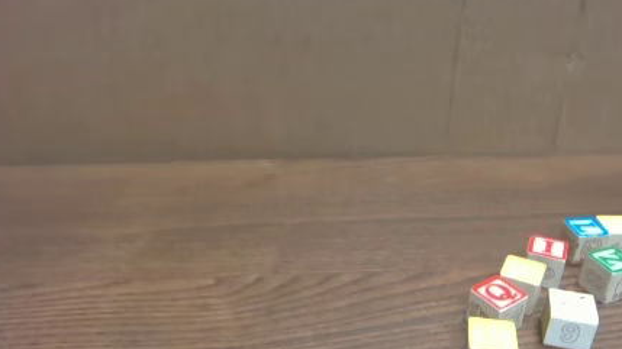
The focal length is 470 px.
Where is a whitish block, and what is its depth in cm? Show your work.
Pixel: (570, 319)
Endpoints: (565, 348), (575, 292)
Span in the image = √((575 - 565)² + (348 - 292)²) = 57 px
True span ≈ 3.9 cm
Distance from the camera = focal length × true span / span in the image = 470 × 3.9 / 57 = 32.2 cm
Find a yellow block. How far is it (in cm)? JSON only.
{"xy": [493, 345], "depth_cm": 29.0}
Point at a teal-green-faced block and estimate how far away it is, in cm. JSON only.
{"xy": [612, 272], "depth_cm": 35.5}
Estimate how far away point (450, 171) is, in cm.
58.4
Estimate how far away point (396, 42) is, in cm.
55.7
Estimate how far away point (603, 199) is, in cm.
52.2
